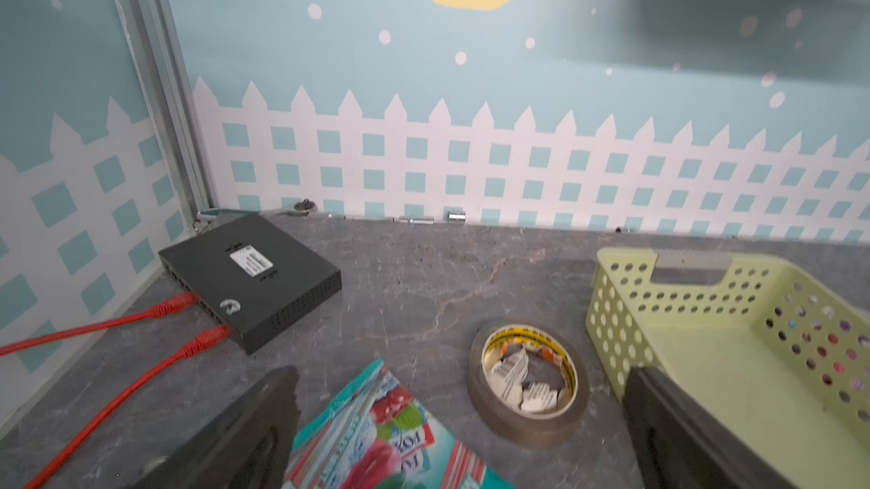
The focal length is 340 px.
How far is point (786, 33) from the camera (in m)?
0.454
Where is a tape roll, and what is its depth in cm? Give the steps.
Pixel: (545, 429)
Opposite edges: (469, 362), (587, 406)
Apparent span = sqrt((587 - 469)**2 + (406 - 362)**2) = 126 px
Real span ~ 9.6 cm
Distance from the camera = focal length * real span / apparent span = 340 * 9.6 / 126 = 25.9 cm
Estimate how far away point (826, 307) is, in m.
0.308
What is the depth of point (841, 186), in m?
0.570
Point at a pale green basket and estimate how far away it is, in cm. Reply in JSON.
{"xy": [811, 385], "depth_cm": 31.4}
